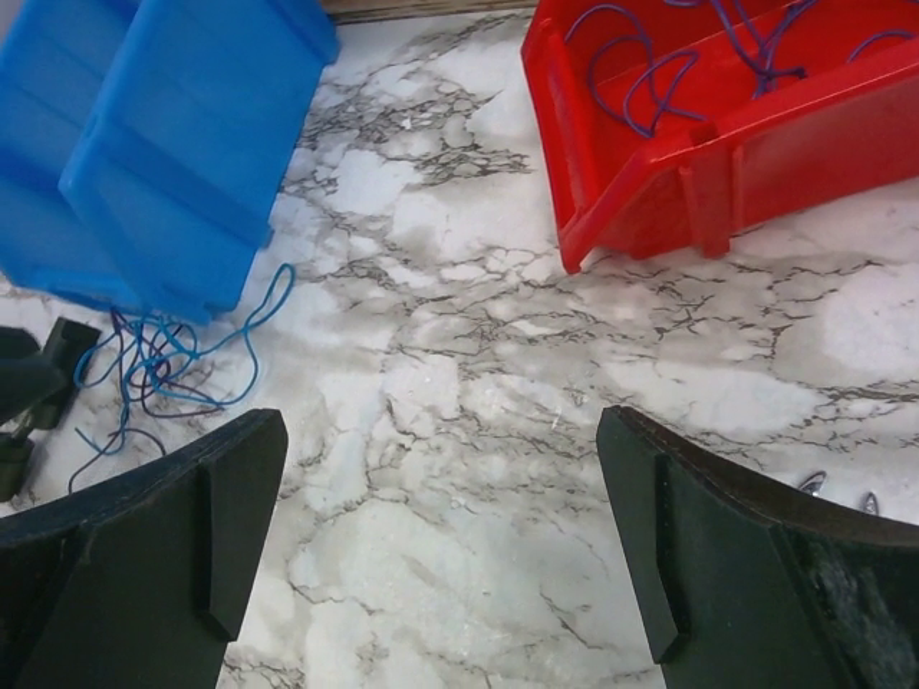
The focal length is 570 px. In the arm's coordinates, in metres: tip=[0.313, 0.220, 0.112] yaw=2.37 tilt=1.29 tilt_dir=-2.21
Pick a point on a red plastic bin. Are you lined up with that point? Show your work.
Red plastic bin: pixel (834, 132)
Where the gripper would land if lowered vertically: (548, 475)
Gap right in the image ≈ 0.113 m
Gap up in the image ≈ 0.082 m
Image right, in the arm's axes = (cos(yaw), sin(yaw)) = (cos(2.37), sin(2.37)) = (-0.717, 0.697)
Image up, in the arm's axes = (-sin(yaw), cos(yaw)) = (-0.697, -0.717)
Move = gap right × image right + gap up × image up = 0.113 × (-0.717, 0.697) + 0.082 × (-0.697, -0.717) = (-0.138, 0.020) m
Goal = tip + move = (0.313, 0.220) + (-0.138, 0.020) = (0.175, 0.240) m
Distance to move = √((-0.138)² + 0.020²) = 0.139 m
Lined up (within 0.02 m)? 0.139 ≥ 0.02, so no
